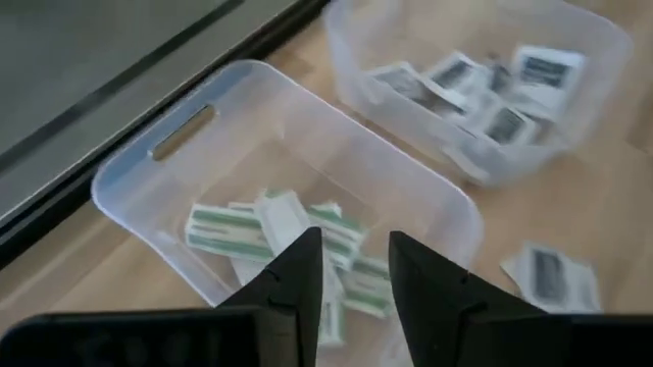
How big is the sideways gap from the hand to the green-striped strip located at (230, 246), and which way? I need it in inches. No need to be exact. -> left 3
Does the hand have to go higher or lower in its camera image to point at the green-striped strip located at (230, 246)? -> down
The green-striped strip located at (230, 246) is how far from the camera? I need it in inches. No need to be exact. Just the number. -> 10
